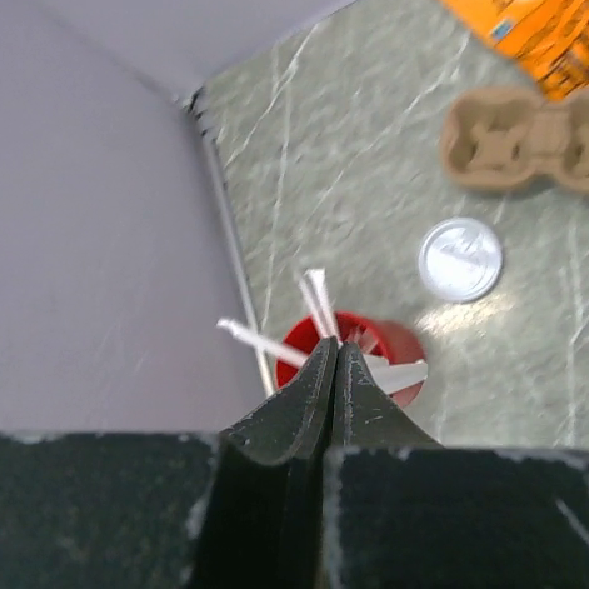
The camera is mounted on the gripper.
**Question:** Could you estimate how far the red cup seen at (x=397, y=344) is from the camera?
**Answer:** Depth: 45.9 cm.

**Question:** Not the length, the width: how wide is the white lid seen at (x=460, y=250)?
**Answer:** Around 9.2 cm, I'd say.

**Question:** Could you estimate how far the white lid seen at (x=460, y=250) is from the camera?
**Answer:** It's roughly 54.7 cm from the lens.

